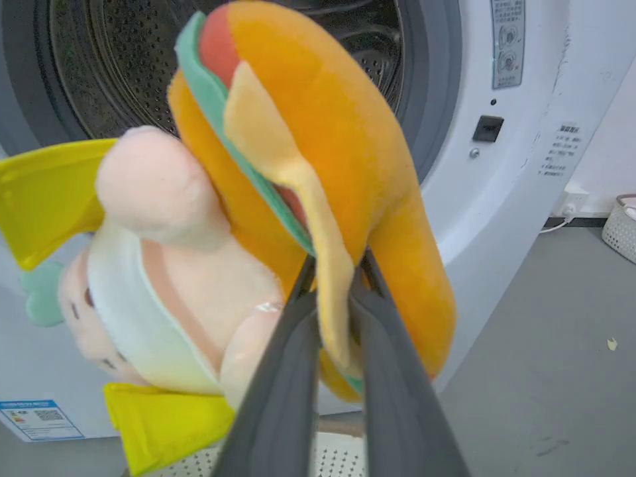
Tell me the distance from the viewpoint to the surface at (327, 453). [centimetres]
40.1 cm
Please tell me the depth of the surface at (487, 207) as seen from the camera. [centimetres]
30.0 cm
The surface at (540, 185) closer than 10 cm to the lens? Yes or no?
no
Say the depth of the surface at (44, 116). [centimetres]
24.5 cm
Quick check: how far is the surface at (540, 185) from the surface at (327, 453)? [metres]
0.391 m
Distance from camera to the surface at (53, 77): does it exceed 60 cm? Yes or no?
no
